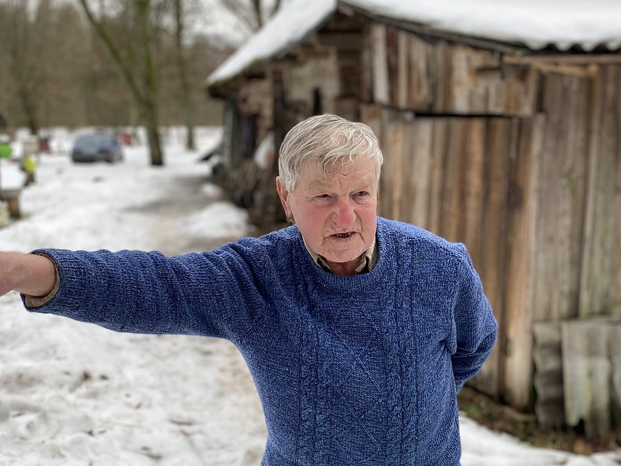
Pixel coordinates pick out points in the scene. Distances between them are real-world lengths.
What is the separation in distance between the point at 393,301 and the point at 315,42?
5.86 m

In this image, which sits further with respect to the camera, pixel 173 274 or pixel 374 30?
pixel 374 30

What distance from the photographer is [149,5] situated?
867 inches

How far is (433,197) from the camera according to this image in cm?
553

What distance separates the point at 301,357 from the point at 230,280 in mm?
247

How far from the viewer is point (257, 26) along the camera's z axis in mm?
24519

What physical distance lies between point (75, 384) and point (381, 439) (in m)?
3.43

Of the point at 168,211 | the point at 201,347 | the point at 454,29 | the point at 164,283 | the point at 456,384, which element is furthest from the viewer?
the point at 168,211

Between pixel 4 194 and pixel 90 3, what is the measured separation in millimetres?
13015

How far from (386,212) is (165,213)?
740 centimetres

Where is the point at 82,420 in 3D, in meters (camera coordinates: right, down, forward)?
(-1.40, 1.15, 3.85)

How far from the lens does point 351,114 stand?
756cm

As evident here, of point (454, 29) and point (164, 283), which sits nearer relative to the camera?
point (164, 283)

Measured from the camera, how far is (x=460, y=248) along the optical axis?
170cm

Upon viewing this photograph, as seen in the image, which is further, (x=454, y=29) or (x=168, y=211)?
(x=168, y=211)

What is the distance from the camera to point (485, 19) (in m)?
4.60

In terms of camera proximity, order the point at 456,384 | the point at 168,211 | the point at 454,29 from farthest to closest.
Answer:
1. the point at 168,211
2. the point at 454,29
3. the point at 456,384

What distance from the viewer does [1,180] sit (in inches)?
604

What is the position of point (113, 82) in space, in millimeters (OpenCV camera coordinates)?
(-10497, -8008, 33310)

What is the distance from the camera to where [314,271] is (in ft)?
5.00

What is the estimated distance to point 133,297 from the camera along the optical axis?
1383 millimetres

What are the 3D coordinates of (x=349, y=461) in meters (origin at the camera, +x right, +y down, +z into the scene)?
(0.09, 0.54, 1.50)

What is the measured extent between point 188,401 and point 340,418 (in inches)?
131
